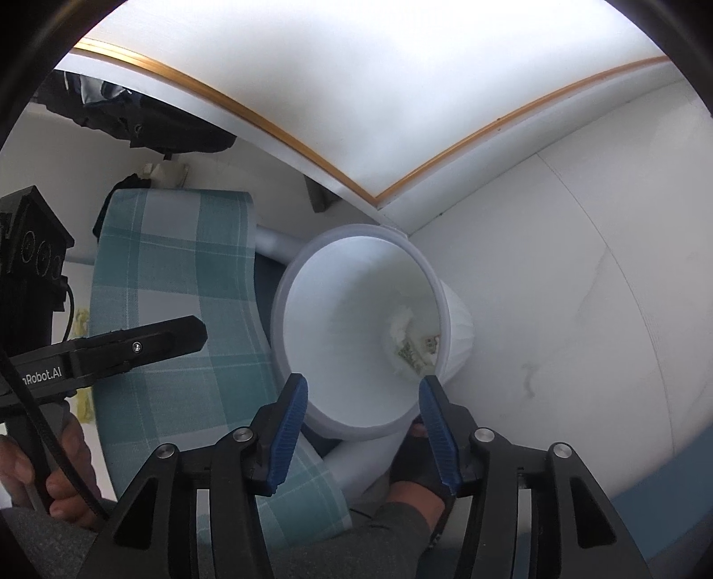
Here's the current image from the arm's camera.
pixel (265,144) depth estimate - 0.223 meters
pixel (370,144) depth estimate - 0.272 meters
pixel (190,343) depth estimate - 0.119 meters
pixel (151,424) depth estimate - 0.161 meters
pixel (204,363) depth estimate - 0.238 meters
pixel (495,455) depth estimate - 0.059 meters
